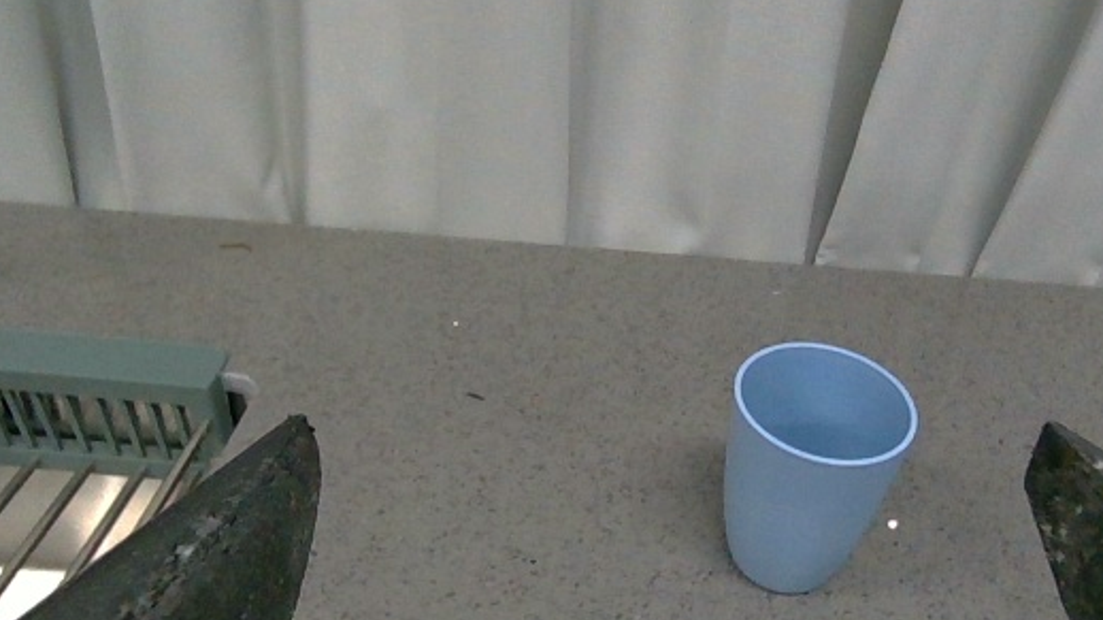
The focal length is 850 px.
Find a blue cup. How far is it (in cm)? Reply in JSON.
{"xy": [825, 418], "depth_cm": 41.7}
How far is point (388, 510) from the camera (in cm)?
43.9
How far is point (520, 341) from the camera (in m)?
0.562
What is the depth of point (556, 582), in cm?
40.8
